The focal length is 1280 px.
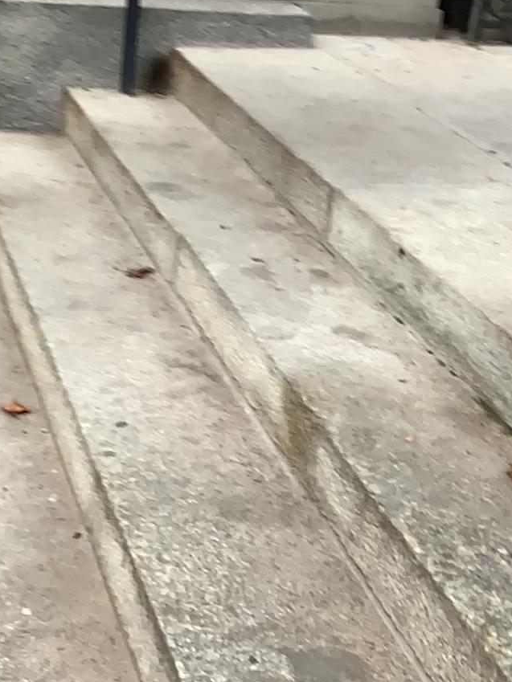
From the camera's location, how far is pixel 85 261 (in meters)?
2.96

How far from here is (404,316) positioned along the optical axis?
2440 millimetres

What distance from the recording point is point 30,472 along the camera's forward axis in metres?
2.34

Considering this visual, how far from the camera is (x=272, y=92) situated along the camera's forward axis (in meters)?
3.47

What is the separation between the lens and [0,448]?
2.40 meters

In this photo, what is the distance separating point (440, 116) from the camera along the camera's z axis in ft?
11.1

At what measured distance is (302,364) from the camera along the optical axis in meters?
2.23

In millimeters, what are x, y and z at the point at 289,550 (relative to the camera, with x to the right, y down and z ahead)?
(52, 319, 1938)

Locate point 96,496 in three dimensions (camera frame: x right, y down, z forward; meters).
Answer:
(-0.26, 0.26, 2.09)

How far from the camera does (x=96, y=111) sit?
142 inches

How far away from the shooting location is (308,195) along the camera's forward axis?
2.96 metres

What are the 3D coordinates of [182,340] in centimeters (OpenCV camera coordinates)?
(-15, 0, 260)
